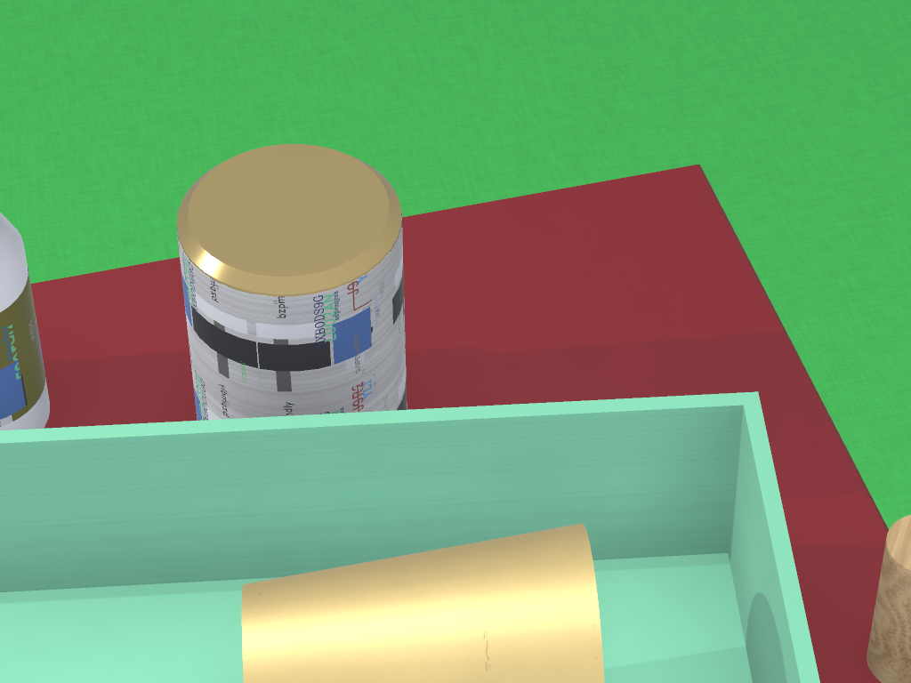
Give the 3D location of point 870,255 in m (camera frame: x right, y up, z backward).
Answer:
(0.381, 0.079, -2.364)

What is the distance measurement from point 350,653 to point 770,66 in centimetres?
188.1

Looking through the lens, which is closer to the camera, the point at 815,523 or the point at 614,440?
the point at 614,440

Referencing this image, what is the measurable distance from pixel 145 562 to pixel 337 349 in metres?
0.098

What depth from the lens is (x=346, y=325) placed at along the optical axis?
2.746ft

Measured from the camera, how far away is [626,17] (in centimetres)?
262.4

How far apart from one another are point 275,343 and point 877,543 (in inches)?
8.66

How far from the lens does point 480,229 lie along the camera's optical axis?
1002 millimetres

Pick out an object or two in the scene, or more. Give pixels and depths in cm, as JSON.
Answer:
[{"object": "can", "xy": [294, 285], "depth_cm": 82.0}]

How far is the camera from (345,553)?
2.836 ft

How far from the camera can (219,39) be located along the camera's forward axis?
260.1 centimetres

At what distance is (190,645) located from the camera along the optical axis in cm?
85.0

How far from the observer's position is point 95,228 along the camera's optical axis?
2.396 m

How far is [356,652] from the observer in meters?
0.752

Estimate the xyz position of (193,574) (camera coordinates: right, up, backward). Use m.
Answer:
(-0.088, -0.078, -0.866)

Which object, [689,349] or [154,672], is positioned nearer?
[154,672]

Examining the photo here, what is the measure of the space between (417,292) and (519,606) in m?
0.245
